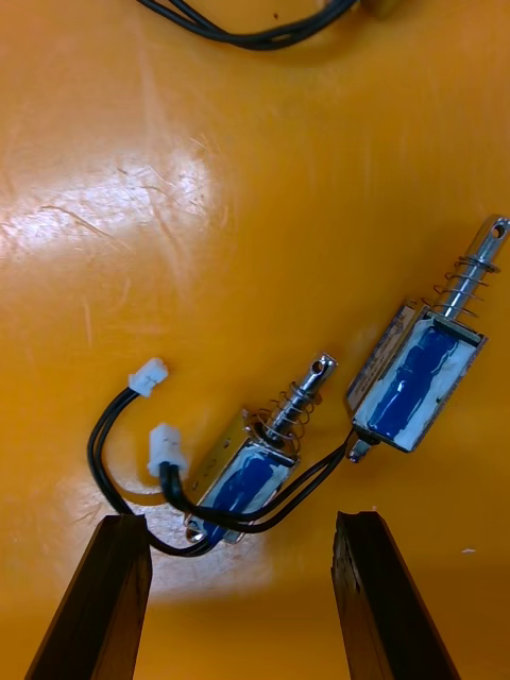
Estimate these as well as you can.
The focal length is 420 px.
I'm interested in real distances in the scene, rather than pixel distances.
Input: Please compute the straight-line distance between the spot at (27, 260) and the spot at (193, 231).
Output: 4.0 centimetres
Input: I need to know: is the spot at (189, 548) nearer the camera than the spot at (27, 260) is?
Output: no
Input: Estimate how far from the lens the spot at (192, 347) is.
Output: 10.3 centimetres
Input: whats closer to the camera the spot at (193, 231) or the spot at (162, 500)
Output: the spot at (193, 231)
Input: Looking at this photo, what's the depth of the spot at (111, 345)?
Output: 10.3 centimetres
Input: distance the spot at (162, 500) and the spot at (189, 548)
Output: 1.7 centimetres
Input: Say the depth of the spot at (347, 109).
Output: 8.8 centimetres
